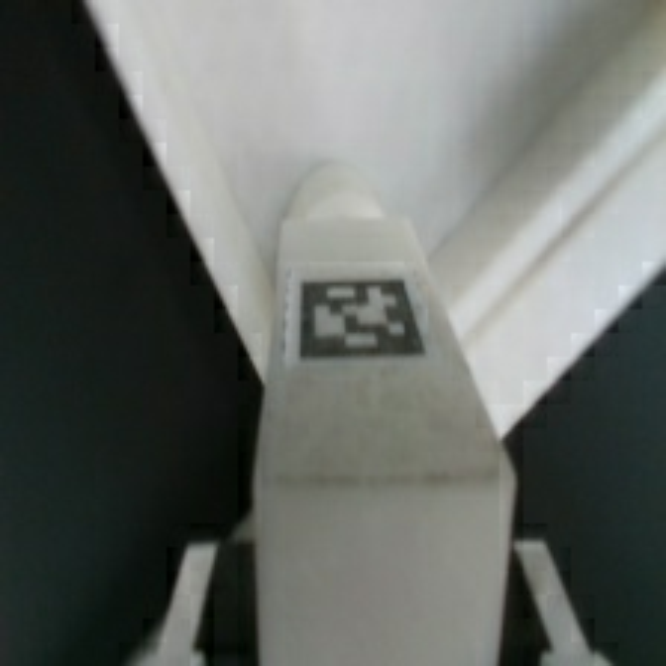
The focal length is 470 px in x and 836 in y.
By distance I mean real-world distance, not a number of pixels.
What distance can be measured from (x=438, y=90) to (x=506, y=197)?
28mm

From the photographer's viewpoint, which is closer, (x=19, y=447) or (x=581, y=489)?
(x=19, y=447)

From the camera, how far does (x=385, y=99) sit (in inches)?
5.68

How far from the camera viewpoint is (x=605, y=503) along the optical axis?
187 mm

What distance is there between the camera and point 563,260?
0.133 meters

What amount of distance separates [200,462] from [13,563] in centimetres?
6.8

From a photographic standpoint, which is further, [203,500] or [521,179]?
[203,500]

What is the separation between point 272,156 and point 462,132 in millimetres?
60

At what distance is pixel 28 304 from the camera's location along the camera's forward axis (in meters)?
0.146

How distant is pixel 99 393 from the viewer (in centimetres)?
15.4

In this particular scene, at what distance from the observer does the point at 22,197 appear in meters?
0.139

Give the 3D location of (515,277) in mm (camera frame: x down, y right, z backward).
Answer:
(-8, 50, -132)

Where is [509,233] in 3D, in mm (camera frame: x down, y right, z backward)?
(-15, 48, -133)

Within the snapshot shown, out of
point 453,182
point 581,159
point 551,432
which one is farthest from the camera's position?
point 551,432

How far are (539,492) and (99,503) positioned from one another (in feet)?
0.528

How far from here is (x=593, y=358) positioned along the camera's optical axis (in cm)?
17.2

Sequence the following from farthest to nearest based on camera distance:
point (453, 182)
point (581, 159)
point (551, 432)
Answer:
point (551, 432) > point (453, 182) > point (581, 159)

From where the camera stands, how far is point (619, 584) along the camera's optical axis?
0.197 metres

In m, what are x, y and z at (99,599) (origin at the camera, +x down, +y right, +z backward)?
(0.055, -0.086, -0.170)

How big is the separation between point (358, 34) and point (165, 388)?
3.51 inches

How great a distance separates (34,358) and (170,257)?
4.7 cm

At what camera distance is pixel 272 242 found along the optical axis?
0.149m
